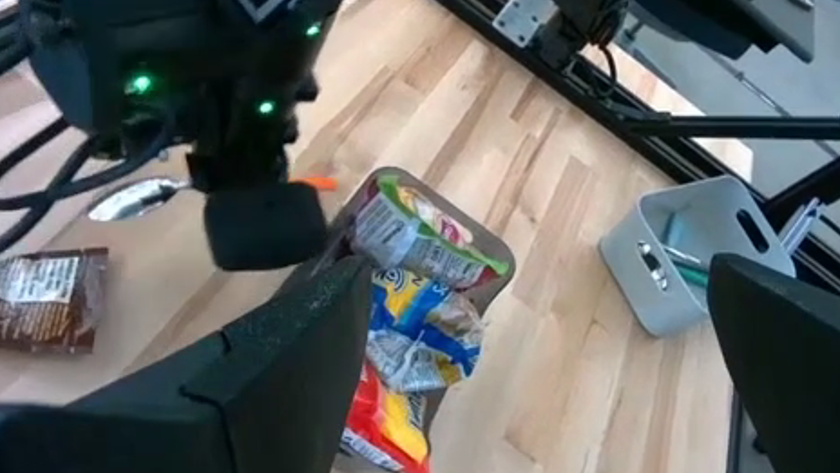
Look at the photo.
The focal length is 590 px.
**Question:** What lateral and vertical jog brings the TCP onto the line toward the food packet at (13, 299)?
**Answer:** 299 mm to the left, then 135 mm down

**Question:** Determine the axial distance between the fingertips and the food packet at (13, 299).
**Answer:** roughly 207 mm

